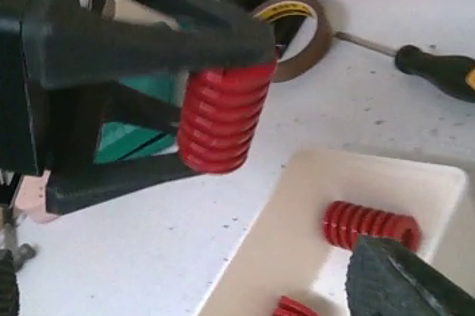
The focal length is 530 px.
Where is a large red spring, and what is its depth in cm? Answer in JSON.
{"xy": [224, 99], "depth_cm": 17.8}
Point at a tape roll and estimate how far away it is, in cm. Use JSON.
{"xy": [282, 7], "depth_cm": 55.8}
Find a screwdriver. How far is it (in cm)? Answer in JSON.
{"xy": [466, 79], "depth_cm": 35.5}
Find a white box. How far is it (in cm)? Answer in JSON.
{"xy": [285, 258], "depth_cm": 33.0}
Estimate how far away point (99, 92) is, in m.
0.21
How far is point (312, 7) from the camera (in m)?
0.53
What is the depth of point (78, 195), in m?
0.19
